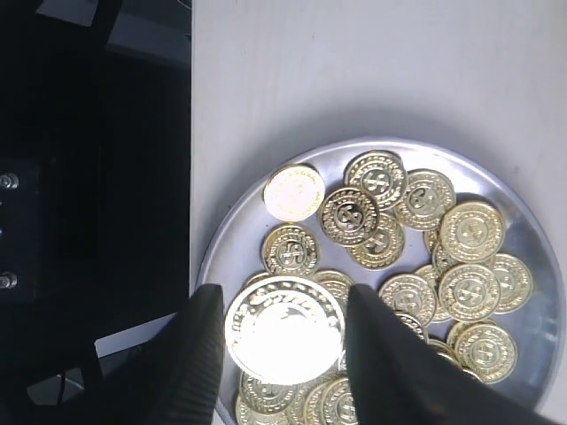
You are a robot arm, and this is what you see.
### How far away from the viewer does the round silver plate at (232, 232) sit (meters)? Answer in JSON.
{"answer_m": 0.243}

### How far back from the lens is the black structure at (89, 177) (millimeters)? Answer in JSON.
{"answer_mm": 365}

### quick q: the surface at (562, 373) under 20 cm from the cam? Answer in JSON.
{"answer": false}

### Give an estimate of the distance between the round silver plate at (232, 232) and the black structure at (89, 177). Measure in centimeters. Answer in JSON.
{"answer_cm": 18.3}

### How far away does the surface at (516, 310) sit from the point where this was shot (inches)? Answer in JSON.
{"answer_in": 9.8}

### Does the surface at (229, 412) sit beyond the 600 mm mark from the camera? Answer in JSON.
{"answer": false}

